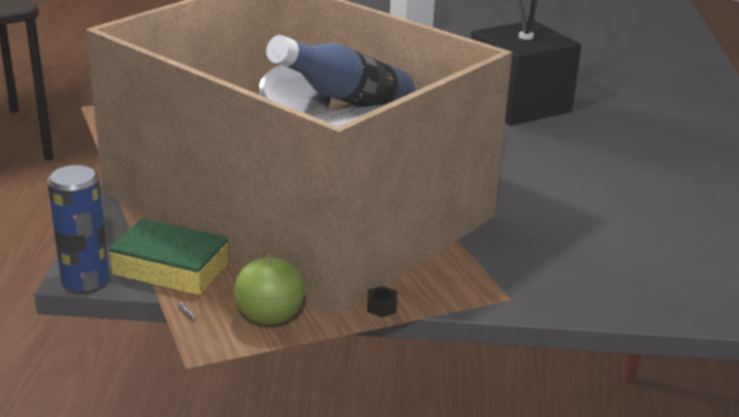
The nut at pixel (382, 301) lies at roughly 112.0 centimeters from the camera.
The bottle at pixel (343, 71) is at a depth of 117.3 centimeters.
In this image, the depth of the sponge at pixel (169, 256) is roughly 114.8 centimeters.
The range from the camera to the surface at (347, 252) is 109.7 centimeters.
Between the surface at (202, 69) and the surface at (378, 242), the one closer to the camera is the surface at (378, 242).
